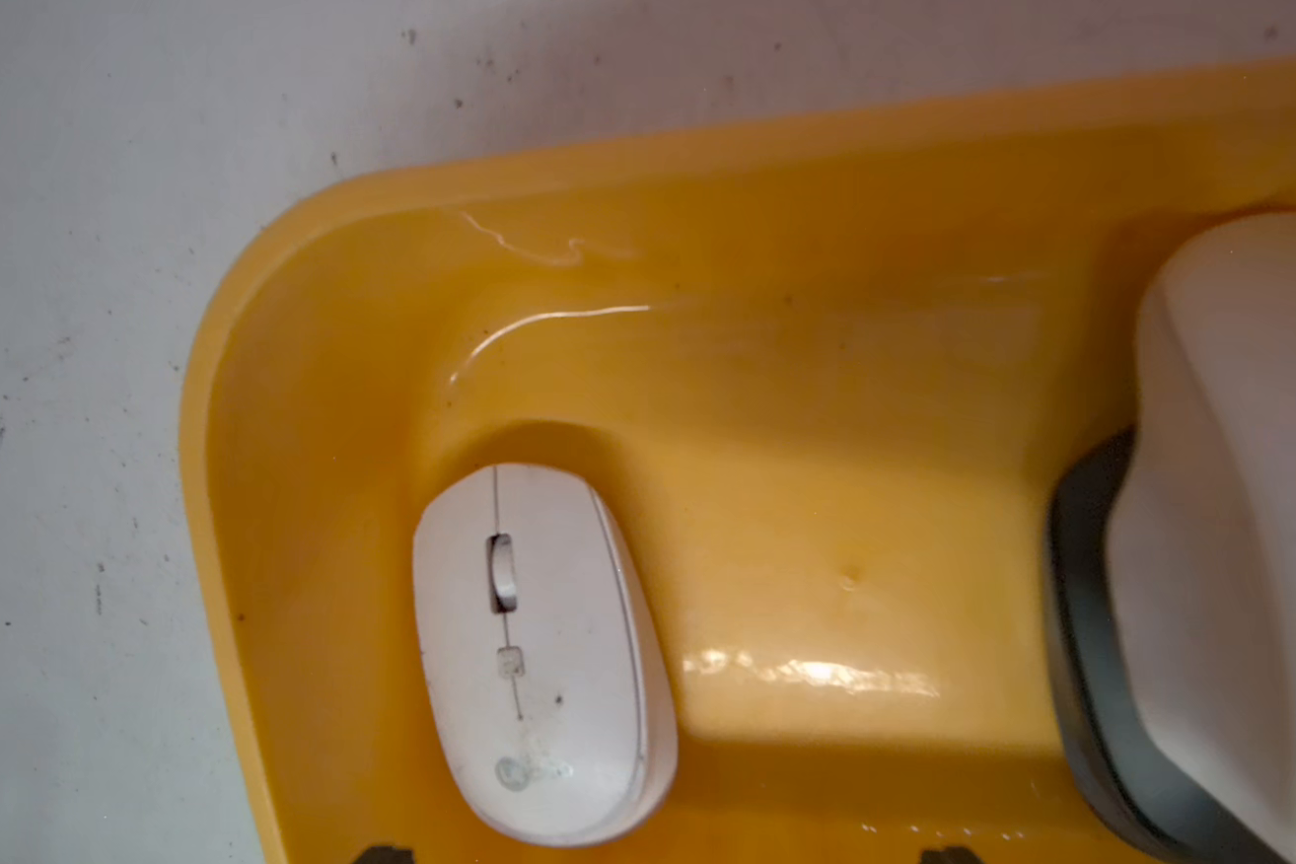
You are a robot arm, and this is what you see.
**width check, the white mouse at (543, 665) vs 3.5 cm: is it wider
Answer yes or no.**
yes

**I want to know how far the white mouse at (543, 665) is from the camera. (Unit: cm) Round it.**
16 cm

